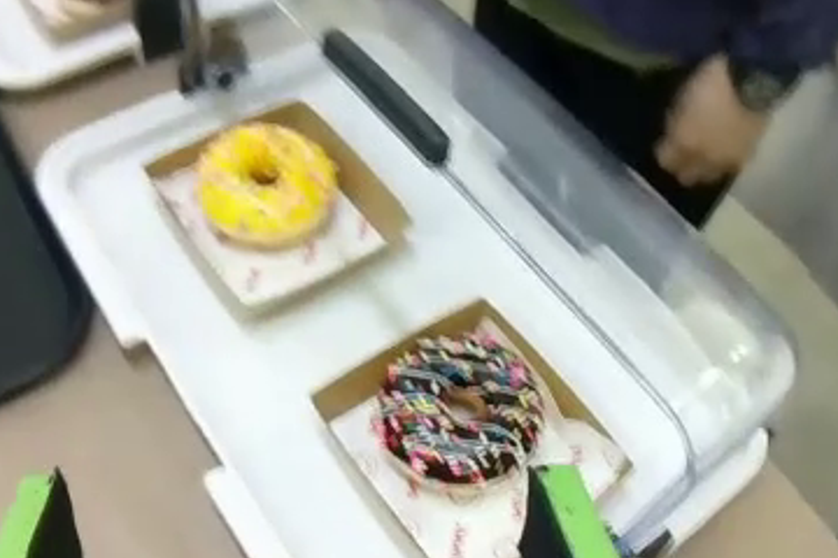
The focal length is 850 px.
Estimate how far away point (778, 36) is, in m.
0.527
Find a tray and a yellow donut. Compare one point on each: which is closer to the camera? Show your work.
Tray: pixel (245, 377), depth: about 51.6 cm
Yellow donut: pixel (266, 182), depth: about 58.1 cm
Depths: 51.6 < 58.1
Answer: tray
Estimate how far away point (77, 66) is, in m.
0.676
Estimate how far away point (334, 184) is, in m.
0.575
